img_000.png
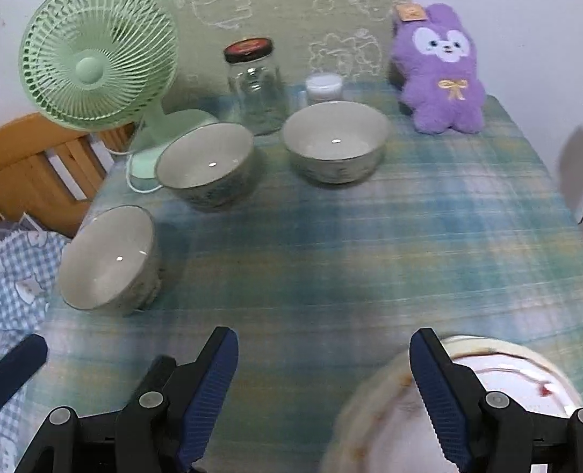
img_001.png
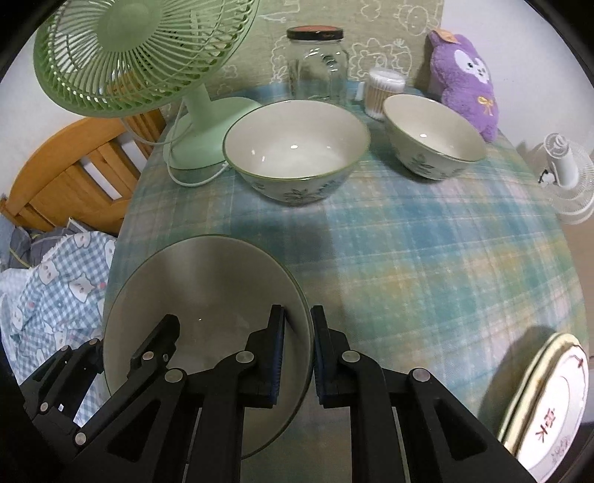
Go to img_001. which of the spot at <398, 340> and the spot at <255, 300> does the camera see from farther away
the spot at <398, 340>
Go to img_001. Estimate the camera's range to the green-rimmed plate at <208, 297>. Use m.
0.147 meters
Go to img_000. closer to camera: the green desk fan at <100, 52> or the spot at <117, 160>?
the green desk fan at <100, 52>
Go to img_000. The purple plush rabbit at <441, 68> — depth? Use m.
0.397 meters
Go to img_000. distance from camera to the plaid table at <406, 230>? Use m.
0.347 meters
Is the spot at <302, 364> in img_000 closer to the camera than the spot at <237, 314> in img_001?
no
